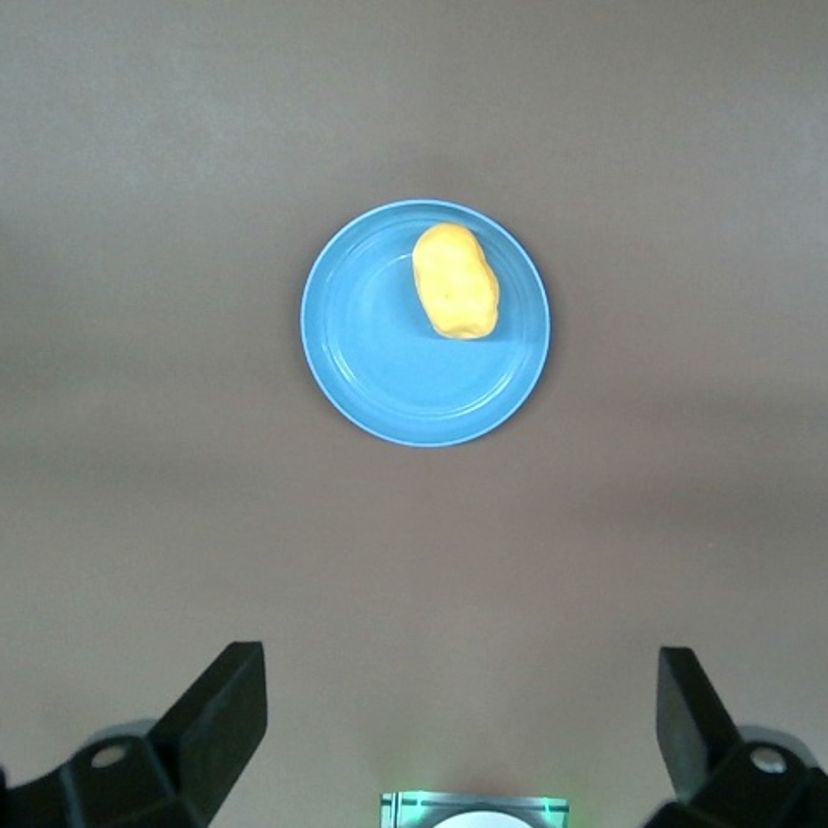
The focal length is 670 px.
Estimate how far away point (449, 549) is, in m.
0.610
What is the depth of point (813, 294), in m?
0.560
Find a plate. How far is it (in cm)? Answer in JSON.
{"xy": [416, 387], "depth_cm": 56.2}
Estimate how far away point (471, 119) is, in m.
0.518
